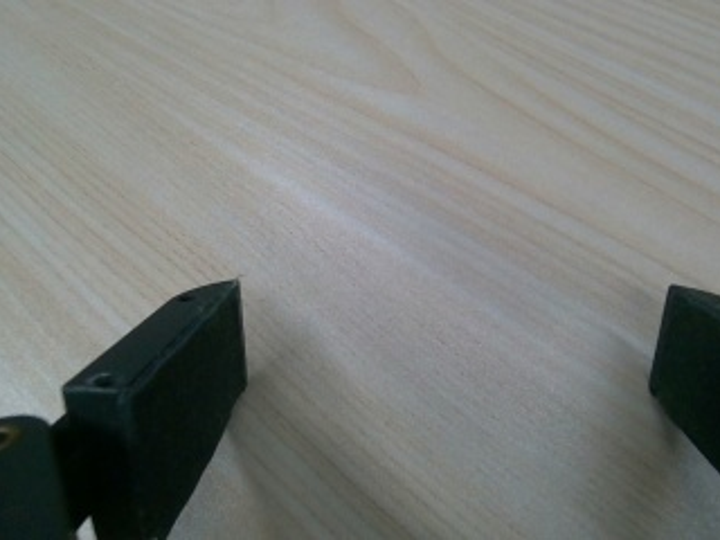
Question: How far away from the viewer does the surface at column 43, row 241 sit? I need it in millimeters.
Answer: roughly 126mm

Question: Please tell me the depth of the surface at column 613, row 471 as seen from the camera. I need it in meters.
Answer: roughly 0.09m

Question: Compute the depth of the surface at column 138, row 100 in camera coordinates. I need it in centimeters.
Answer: roughly 15cm

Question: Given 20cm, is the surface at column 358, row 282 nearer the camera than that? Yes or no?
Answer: yes

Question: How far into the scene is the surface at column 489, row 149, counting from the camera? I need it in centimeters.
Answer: roughly 13cm

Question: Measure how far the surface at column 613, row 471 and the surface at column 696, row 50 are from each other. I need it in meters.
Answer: roughly 0.13m

